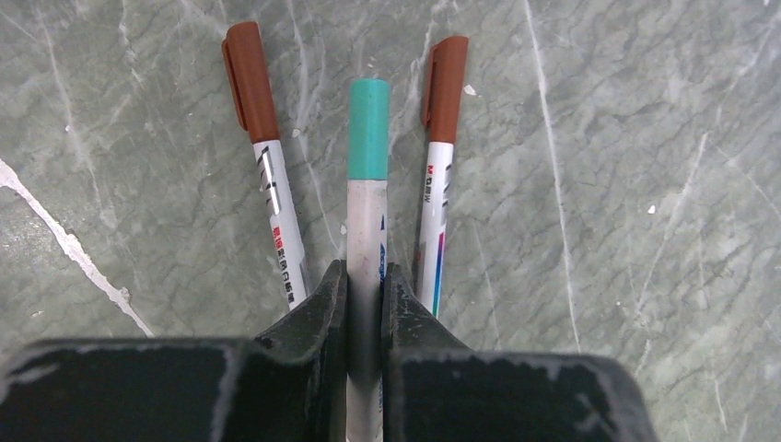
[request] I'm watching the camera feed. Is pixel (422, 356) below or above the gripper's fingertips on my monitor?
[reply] below
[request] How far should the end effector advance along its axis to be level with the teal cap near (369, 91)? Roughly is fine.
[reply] 21mm
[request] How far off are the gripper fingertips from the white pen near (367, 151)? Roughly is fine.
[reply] 52mm
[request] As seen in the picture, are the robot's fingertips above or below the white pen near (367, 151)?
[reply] below
